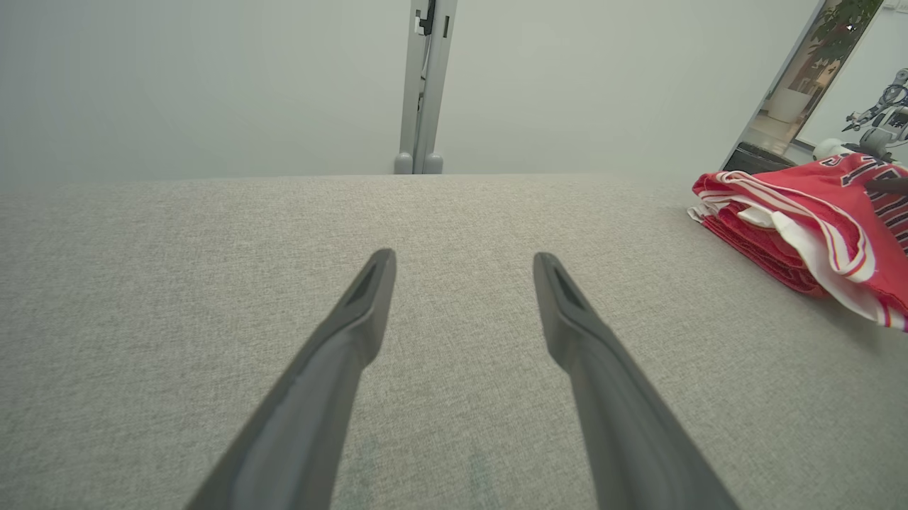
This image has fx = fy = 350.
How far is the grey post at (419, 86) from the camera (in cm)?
69.1
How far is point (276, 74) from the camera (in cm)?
56.8
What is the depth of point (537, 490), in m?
0.14
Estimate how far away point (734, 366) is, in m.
0.22
